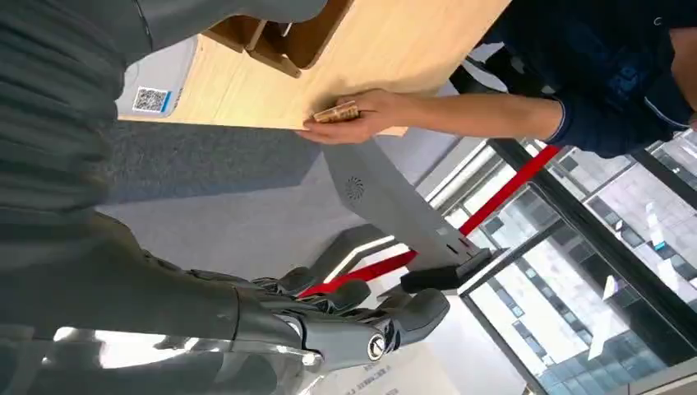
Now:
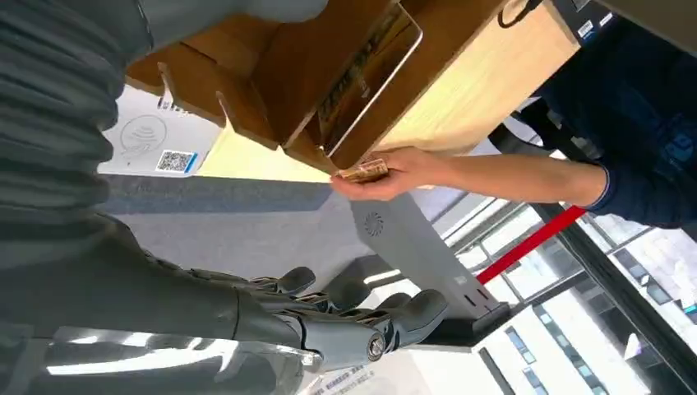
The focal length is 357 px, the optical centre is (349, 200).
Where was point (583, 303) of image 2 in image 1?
[563, 252]
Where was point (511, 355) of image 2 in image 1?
[500, 309]
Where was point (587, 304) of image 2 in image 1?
[567, 254]
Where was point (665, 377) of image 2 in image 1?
[643, 313]
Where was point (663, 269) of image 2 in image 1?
[635, 213]
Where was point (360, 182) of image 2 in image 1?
[333, 122]
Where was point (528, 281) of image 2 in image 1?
[511, 237]
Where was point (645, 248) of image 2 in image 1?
[617, 194]
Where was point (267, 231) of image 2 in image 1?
[252, 211]
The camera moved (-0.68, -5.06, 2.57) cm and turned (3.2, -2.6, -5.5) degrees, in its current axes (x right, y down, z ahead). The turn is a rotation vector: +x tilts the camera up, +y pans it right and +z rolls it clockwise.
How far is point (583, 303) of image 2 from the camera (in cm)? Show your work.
Match in image 1: (563, 252)
Lens distortion: small
Corrected for the turn = (563, 252) rotated by (-3.2, 2.6, 5.5) degrees = (581, 296)
Disparity in y = 296 − 303 = -7 px, too small to triangulate
Depth by eye ≈ 316.9 cm
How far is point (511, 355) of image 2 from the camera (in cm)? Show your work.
Match in image 1: (500, 309)
Lens distortion: small
Corrected for the turn = (500, 309) rotated by (-3.2, 2.6, 5.5) degrees = (510, 349)
Disparity in y = 349 − 355 = -6 px, too small to triangulate
Depth by eye ≈ 348.2 cm
